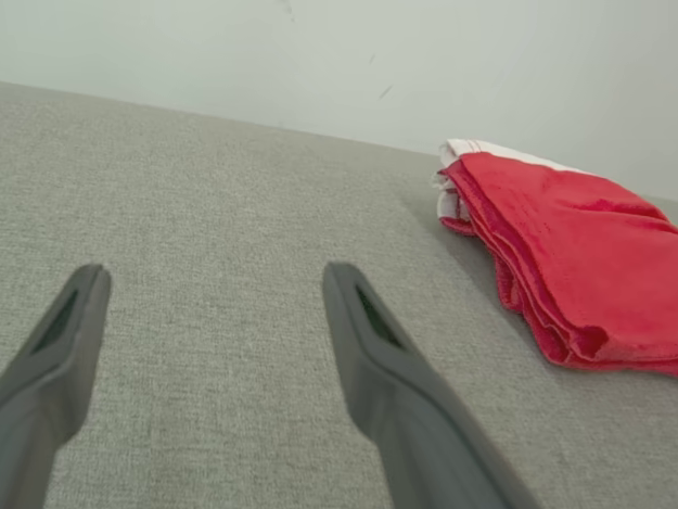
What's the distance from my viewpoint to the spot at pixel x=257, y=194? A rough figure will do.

13 inches

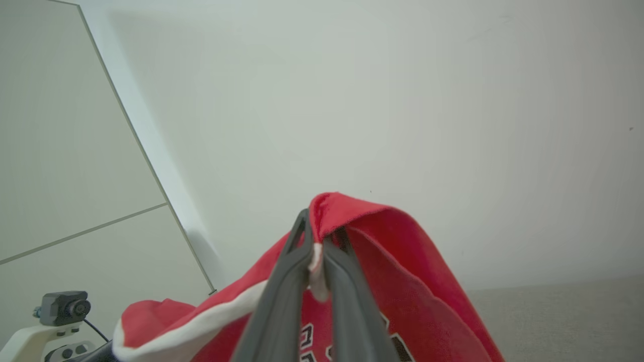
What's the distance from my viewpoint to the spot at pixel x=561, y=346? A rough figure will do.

12 inches

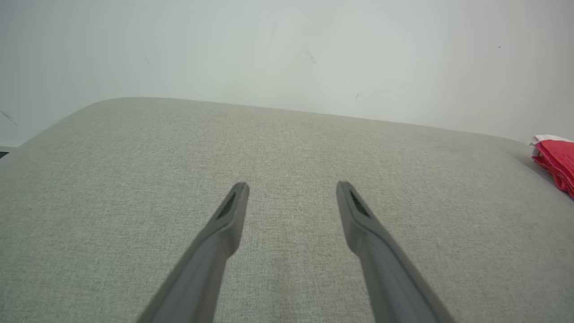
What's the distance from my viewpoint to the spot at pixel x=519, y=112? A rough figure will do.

29 inches

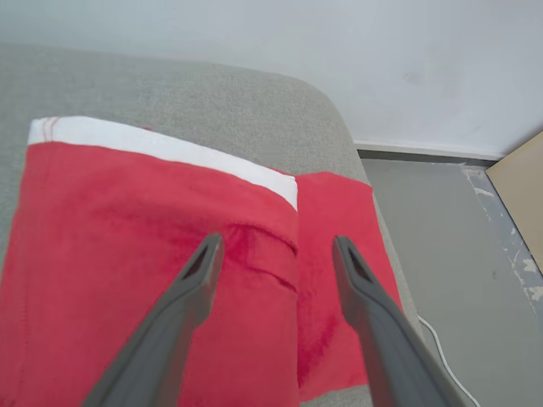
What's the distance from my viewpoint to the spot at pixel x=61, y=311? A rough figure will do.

5 inches

